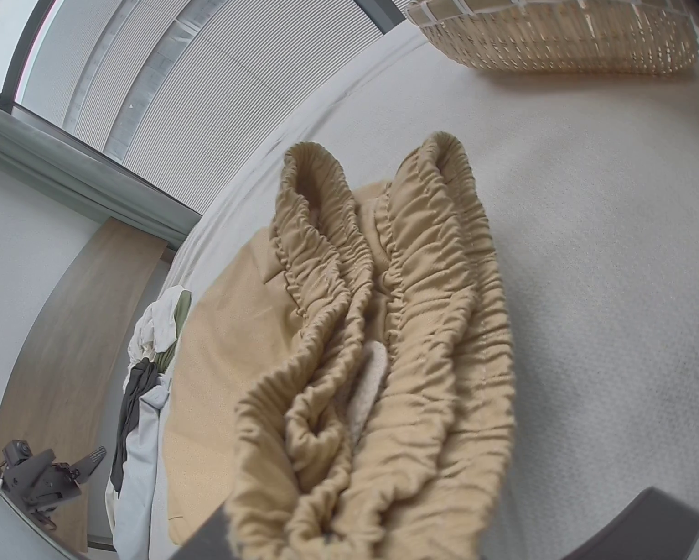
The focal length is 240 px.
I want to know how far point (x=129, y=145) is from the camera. About 84 centimetres.
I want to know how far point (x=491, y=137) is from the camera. About 12 centimetres.
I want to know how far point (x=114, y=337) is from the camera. About 67 centimetres.
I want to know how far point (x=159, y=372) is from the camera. About 35 centimetres.
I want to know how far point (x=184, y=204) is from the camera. About 111 centimetres.
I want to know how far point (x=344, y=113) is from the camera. About 32 centimetres.
